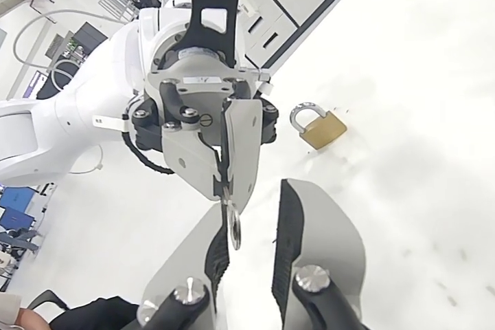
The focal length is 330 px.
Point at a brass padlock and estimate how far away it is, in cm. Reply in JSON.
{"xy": [325, 129], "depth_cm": 36.6}
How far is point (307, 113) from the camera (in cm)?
43.4
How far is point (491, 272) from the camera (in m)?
0.20
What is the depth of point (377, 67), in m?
0.37
